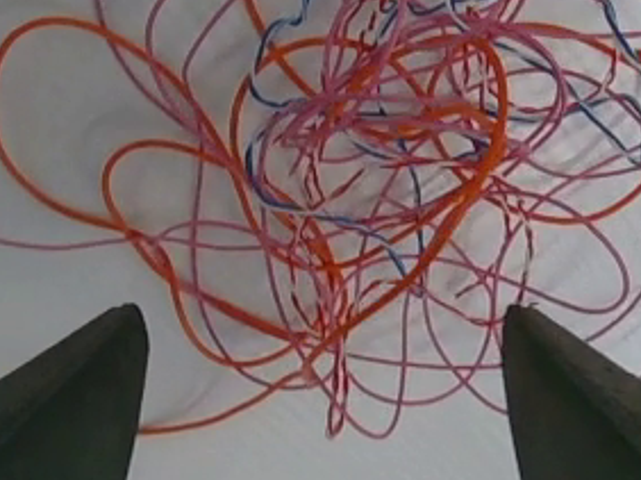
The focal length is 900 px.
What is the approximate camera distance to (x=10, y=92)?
8.88 inches

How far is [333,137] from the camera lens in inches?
9.19

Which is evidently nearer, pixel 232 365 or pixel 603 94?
pixel 603 94

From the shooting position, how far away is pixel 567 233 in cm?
25.0

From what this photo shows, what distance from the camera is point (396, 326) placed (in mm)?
260

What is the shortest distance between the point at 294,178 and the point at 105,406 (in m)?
0.122

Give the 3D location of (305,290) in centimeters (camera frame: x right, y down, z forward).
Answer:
(-0.6, 1.4, 25.3)

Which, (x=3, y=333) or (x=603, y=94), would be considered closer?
(x=603, y=94)

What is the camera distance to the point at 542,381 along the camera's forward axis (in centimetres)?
12.4

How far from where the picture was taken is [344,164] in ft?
0.777

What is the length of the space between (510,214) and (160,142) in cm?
9.7

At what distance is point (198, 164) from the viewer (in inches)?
9.27

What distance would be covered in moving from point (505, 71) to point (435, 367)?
90 mm

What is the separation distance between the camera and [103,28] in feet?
0.721

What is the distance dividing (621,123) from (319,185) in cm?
8.3

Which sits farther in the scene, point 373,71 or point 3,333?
point 3,333

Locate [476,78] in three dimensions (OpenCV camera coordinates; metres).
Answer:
(0.039, -0.041, 0.229)

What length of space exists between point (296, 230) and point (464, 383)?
72 mm

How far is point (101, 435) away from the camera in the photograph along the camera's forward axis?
4.86 inches

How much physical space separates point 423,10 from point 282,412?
4.94 inches

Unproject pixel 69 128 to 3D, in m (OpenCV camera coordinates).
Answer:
(-0.066, -0.029, 0.230)
